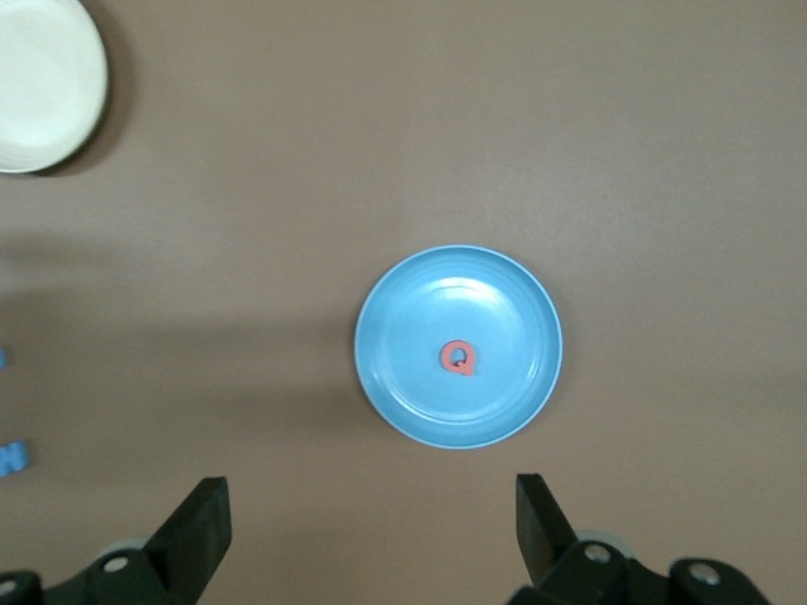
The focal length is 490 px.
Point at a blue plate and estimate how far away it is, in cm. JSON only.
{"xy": [460, 340], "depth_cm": 48.5}
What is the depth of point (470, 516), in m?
0.505
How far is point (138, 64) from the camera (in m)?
0.494
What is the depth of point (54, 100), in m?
0.499
